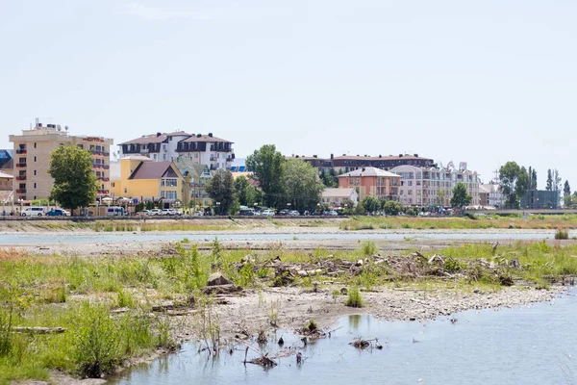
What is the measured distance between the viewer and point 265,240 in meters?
75.2

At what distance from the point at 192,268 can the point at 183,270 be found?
1.51ft

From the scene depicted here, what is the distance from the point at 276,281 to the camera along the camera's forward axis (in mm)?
32531

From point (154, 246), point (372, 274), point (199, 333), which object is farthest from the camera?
point (154, 246)

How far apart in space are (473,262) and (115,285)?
18.0m

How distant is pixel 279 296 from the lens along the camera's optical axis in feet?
94.3

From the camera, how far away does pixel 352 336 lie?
2295 centimetres

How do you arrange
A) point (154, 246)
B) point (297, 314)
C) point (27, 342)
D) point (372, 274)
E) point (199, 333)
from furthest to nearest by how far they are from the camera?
point (154, 246), point (372, 274), point (297, 314), point (199, 333), point (27, 342)

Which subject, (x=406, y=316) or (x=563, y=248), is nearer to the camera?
(x=406, y=316)

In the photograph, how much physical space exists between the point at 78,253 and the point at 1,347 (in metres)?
32.9

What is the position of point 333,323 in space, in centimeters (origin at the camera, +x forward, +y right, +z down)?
(2434, 134, 392)

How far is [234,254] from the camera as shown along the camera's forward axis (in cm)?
4434

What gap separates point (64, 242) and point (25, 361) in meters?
54.0

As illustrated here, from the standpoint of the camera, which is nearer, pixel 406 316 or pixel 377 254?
pixel 406 316

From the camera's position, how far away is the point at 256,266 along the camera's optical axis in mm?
36438

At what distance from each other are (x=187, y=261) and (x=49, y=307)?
10353 millimetres

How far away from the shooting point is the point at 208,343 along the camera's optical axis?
69.1ft

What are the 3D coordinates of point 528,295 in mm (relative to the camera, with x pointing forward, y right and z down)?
(31312, 9219, 3972)

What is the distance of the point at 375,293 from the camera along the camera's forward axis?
30594 mm

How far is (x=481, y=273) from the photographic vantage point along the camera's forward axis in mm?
35031

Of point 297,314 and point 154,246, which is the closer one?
point 297,314

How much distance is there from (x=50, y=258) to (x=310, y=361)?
2307 centimetres

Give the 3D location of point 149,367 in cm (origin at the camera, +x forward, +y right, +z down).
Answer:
(1888, -322, 404)
